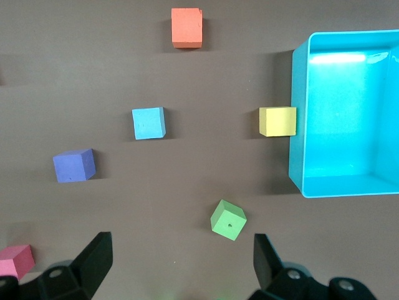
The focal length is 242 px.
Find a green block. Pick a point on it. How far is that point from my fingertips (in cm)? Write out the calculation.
Where the fingertips would meet: at (185, 238), depth ≈ 16.4 cm
Green block: at (228, 220), depth ≈ 55.1 cm
Ahead = object depth − fingertip depth = 55.1 − 16.4 = 38.7 cm
Right of the fingertips ≈ 7.3 cm
Down from the fingertips ≈ 9.8 cm
Straight-line distance = √(ahead² + right² + down²) = √(38.7² + 7.3² + 9.8²) = 40.6 cm
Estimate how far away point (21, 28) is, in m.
0.513
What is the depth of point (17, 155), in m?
0.571
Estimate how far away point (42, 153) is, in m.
0.571
